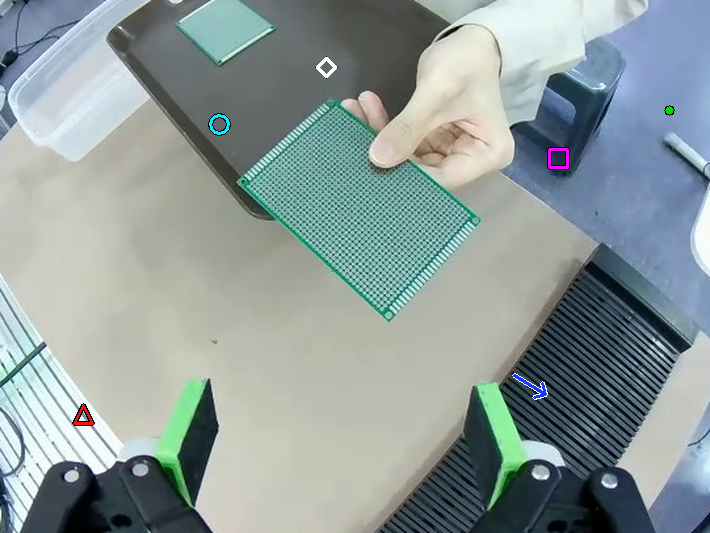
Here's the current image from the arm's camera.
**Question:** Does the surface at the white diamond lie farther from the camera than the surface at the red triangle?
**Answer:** no

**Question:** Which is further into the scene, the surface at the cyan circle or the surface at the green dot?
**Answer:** the surface at the green dot

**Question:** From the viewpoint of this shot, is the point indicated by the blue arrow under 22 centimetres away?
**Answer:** no

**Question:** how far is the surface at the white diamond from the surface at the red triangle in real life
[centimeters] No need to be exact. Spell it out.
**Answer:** sixty-six centimetres

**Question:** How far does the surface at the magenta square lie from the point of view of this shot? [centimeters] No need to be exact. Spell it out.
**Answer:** one hundred fifty centimetres

